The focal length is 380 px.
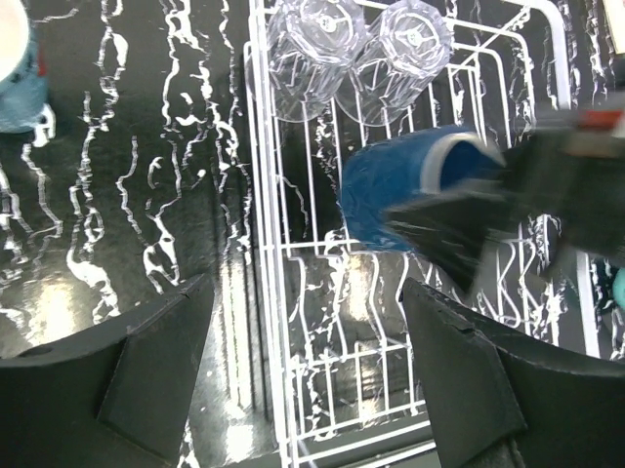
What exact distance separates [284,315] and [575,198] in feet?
0.83

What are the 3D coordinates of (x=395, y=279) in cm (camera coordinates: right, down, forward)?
(8.7, 4.5, 40.9)

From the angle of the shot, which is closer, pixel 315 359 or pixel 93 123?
pixel 93 123

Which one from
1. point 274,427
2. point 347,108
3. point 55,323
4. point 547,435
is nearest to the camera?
point 547,435

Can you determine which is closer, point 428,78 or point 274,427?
point 428,78

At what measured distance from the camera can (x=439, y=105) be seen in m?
0.45

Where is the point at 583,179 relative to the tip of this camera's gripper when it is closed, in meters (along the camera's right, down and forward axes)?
(0.114, -0.043, 0.008)

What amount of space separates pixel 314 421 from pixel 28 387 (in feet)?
1.15

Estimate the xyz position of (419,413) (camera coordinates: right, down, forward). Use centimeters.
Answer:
(11.4, 19.1, 40.8)

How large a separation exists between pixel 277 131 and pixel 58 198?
19.4 cm

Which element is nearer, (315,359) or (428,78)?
(428,78)

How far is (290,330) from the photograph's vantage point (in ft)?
1.18

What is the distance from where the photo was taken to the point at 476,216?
18.5cm

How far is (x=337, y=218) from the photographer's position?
38.6 centimetres

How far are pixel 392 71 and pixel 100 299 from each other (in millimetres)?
297

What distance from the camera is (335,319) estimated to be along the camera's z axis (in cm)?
37.8

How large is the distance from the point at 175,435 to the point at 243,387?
0.797ft

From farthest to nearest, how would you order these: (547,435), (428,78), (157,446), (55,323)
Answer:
(428,78) → (55,323) → (157,446) → (547,435)

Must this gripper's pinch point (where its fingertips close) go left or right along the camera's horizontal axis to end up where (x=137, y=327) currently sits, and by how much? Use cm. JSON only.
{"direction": "left", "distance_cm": 4.1}

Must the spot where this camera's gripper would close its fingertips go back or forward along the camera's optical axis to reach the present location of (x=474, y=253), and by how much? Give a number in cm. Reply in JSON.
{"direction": "forward", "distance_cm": 4.5}

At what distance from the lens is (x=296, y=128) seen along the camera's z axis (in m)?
0.38

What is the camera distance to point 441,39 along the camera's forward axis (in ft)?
1.04

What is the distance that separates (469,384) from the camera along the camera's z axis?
8.9 centimetres

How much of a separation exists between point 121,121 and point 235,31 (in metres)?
0.14

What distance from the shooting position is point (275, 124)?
364mm

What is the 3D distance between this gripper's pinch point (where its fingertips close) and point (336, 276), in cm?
23.5

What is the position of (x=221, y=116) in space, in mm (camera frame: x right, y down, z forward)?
(-85, -111, 347)
